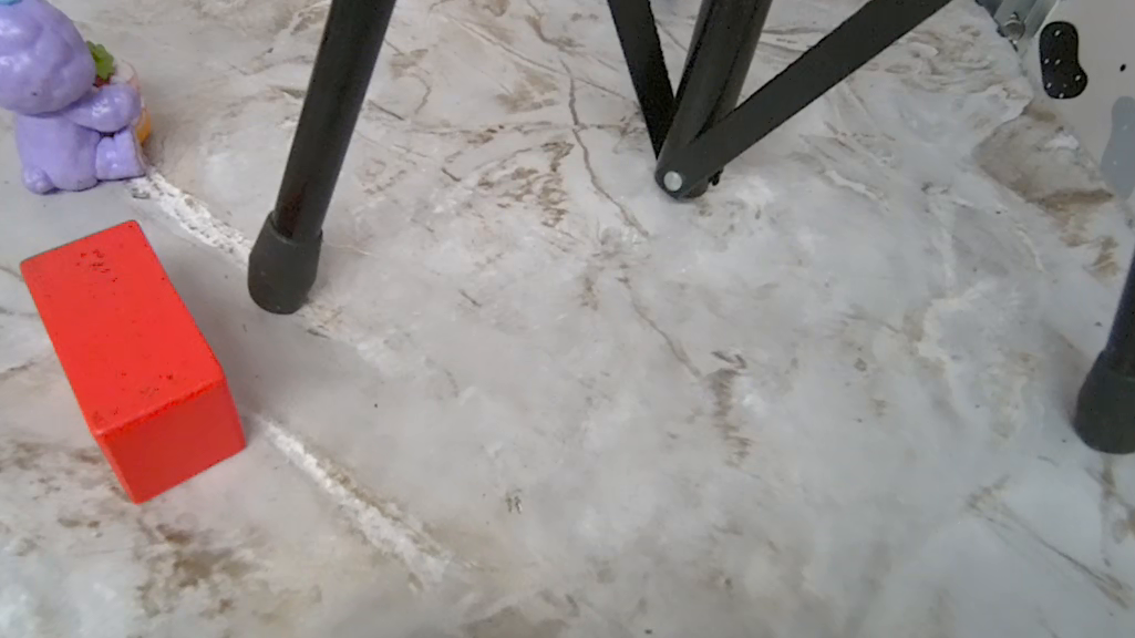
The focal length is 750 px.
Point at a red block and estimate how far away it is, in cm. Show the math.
Location: (136, 354)
Edges: (76, 240), (194, 475)
Apparent size = √((194 - 76)² + (475 - 240)²) = 263 px
True size ≈ 6.1 cm
Depth = focal length · true size / apparent size = 750 · 6.1 / 263 = 17.4 cm
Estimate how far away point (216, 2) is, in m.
0.306
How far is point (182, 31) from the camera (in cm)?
29.2
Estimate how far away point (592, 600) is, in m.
0.168
